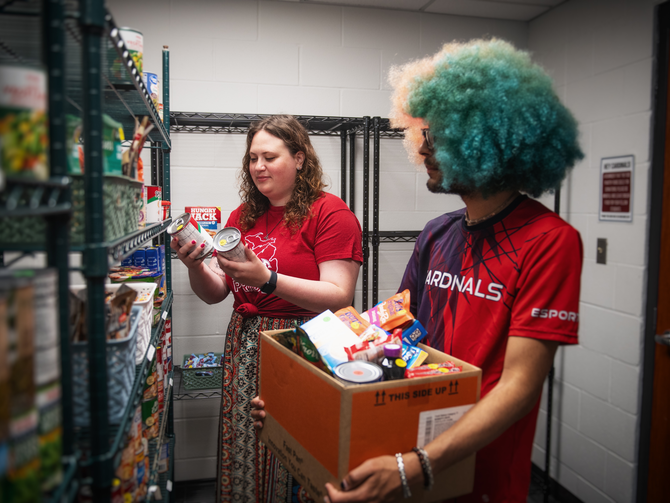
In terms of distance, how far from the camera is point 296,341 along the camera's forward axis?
3.58 ft

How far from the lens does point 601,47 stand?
2.42 meters

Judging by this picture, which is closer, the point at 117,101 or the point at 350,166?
the point at 117,101

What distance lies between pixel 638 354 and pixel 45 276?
8.08 feet

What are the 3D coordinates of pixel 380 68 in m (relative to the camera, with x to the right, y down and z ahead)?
(0.28, -1.11, 2.84)

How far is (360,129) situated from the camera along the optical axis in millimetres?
2686

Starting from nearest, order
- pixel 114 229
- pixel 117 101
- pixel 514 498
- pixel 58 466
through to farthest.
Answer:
pixel 58 466
pixel 114 229
pixel 514 498
pixel 117 101

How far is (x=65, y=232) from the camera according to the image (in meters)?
0.67

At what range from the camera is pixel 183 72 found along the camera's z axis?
261cm

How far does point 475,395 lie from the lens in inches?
38.8

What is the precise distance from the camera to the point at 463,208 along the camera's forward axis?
160 centimetres

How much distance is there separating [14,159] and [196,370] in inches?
85.7

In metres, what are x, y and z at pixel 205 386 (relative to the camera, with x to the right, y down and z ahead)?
(-0.67, 0.70, 2.42)

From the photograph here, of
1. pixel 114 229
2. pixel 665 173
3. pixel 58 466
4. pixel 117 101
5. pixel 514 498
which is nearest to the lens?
pixel 58 466

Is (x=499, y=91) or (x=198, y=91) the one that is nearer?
(x=499, y=91)

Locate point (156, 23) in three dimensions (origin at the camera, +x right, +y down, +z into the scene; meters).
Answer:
(-0.97, -1.24, 2.54)

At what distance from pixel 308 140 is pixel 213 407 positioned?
1.72 meters

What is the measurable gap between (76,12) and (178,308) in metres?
2.20

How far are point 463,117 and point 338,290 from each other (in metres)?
0.78

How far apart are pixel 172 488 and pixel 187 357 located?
91cm

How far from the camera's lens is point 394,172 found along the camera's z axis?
9.71ft

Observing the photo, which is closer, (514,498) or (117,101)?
(514,498)

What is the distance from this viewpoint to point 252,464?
1.88 metres
